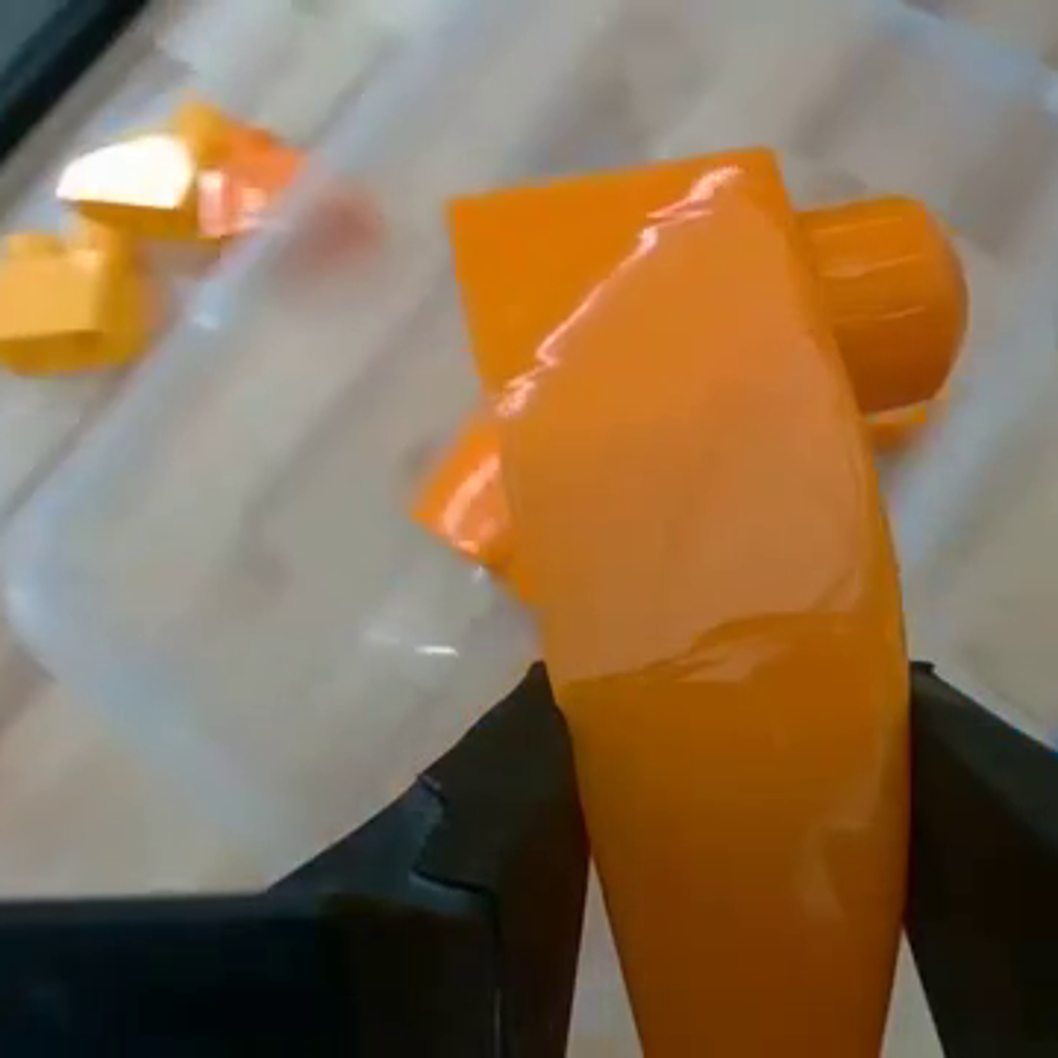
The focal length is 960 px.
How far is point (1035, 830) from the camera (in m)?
0.07
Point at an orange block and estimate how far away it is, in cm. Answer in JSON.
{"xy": [686, 465], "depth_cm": 9.2}
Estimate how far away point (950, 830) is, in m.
0.08
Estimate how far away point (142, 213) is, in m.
0.41
